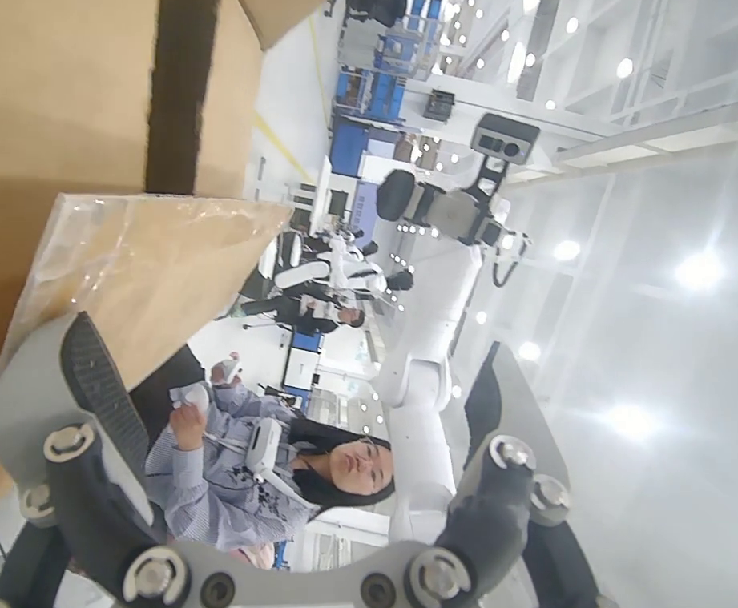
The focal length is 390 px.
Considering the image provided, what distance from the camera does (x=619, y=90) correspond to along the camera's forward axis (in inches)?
227.26

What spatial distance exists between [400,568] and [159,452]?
97.7cm

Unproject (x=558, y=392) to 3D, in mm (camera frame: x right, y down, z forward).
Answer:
(2950, 1401, 6371)

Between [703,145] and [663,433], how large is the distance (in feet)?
10.857

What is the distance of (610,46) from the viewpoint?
5835 millimetres

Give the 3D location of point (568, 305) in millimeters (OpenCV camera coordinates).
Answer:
(3041, 34, 6339)

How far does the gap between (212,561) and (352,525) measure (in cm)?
557.8

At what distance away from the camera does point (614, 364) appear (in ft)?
18.192

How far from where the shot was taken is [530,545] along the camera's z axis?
83mm

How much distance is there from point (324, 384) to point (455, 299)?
6.683m

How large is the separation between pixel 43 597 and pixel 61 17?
15.4cm

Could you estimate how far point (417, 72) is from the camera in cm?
754.6

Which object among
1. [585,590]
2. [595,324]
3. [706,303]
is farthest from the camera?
[595,324]

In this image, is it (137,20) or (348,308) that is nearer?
(137,20)

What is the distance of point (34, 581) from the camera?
0.056 meters

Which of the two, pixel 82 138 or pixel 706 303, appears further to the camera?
pixel 706 303

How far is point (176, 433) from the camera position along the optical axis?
0.825 metres

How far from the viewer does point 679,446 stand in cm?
461.2

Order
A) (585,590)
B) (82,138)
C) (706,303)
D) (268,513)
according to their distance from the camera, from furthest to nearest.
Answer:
(706,303) > (268,513) > (82,138) > (585,590)

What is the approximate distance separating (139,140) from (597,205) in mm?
6818

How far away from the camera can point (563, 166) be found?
258.09 inches

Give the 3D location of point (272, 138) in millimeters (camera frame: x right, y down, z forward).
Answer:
(-1001, -1738, 3987)

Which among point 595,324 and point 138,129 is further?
point 595,324
